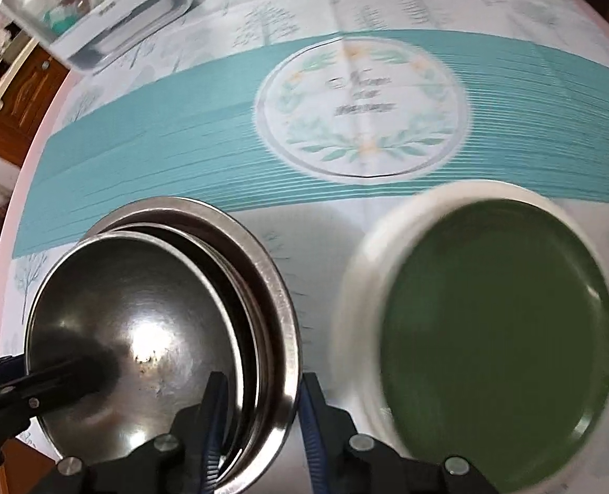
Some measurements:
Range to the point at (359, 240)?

The depth is 22.6 cm.

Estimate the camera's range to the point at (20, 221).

Roughly 35.1 cm from the viewpoint.

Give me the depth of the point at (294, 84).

It's roughly 29.5 cm from the lens.

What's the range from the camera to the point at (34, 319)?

Depth: 11.7 cm.

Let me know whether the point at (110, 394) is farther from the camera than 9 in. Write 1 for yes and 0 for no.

0

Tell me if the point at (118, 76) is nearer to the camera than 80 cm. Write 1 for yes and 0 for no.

1

